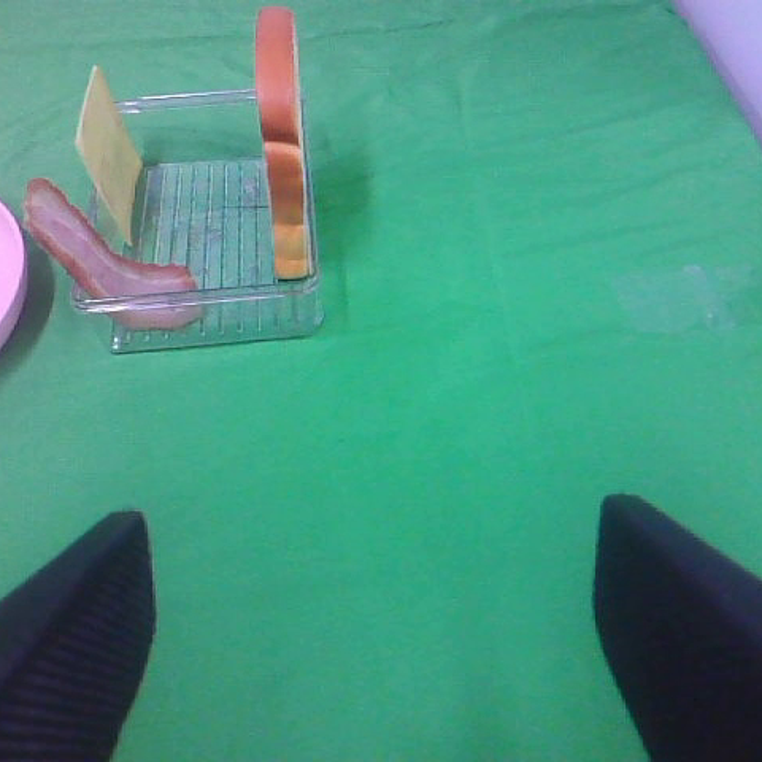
### Please say whether the bacon strip seen at column 54, row 223 lies to the right of the robot's hand.
no

### How far is the green cloth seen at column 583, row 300 laterally from where the fingertips are? [mm]
138 to the right

### How far forward, along the gripper's axis, is the green cloth from the tips of the jaws? [mm] Just the number.
348

### How much reach is still needed along the approach axis to get level with the bacon strip seen at column 54, row 223? [mm] Just the number.
313

